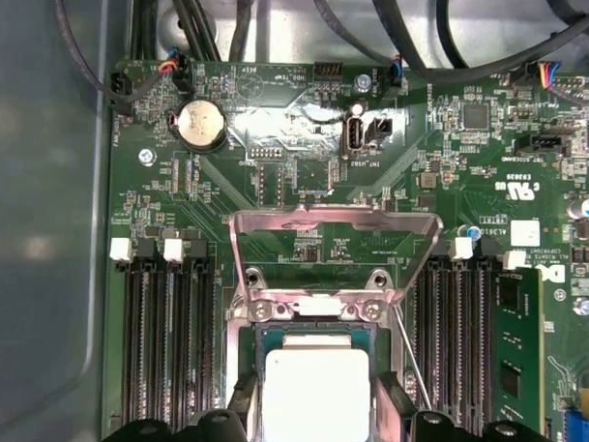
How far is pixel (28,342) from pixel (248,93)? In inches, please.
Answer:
About 5.0 in, straight-line.
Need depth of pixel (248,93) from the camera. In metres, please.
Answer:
Somewhere near 0.172 m.
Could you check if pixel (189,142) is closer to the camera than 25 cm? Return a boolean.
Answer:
True
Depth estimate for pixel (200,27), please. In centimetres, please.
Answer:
18.4 cm.
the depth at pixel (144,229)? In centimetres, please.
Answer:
About 16.6 cm.
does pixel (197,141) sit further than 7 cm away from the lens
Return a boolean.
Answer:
True
